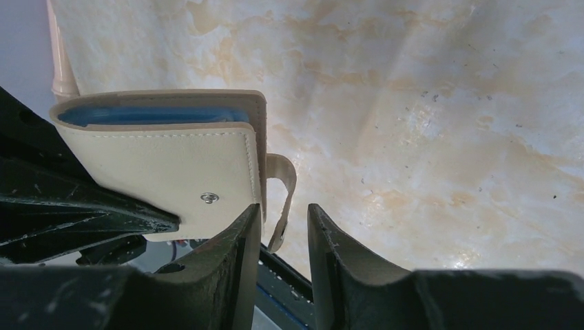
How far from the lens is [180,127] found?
0.104m

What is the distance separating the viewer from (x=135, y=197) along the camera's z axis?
146 millimetres

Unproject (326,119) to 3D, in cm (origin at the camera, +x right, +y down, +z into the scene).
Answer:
(2.8, -3.8, 23.9)

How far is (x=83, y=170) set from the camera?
5.38 inches

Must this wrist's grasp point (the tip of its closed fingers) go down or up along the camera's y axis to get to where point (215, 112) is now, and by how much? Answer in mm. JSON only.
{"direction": "up", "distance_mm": 42}

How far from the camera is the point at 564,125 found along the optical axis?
15.2cm

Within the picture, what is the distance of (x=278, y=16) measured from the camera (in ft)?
0.726

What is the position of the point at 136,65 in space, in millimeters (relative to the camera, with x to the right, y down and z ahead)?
(-196, -128, 372)

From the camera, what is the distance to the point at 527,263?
195 millimetres

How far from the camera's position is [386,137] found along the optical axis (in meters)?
0.215

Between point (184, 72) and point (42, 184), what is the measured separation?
22.7 cm

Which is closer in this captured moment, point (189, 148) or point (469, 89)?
point (189, 148)

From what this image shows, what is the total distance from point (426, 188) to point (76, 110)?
0.209m

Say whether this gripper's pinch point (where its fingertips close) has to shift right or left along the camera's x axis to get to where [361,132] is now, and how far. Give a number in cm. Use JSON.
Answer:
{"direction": "right", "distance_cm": 5.7}

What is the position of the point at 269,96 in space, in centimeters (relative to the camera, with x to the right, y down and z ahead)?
(-2.0, -6.3, 26.4)

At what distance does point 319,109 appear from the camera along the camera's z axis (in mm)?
238

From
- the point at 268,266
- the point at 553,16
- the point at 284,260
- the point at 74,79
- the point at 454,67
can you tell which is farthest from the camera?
the point at 74,79

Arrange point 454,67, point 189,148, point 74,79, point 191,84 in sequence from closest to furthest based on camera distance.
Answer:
1. point 189,148
2. point 454,67
3. point 191,84
4. point 74,79

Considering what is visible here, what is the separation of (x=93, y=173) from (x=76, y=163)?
15 millimetres

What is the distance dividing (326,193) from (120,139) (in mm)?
198

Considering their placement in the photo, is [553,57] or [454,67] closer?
[553,57]

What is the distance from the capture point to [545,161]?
0.164 metres

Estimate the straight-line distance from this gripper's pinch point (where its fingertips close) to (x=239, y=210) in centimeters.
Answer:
2.4

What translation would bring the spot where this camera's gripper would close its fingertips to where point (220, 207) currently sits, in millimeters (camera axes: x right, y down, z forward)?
(-33, 0, 3)

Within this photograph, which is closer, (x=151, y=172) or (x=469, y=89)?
(x=151, y=172)

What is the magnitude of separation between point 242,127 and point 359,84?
0.129m

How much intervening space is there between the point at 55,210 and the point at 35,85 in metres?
0.551
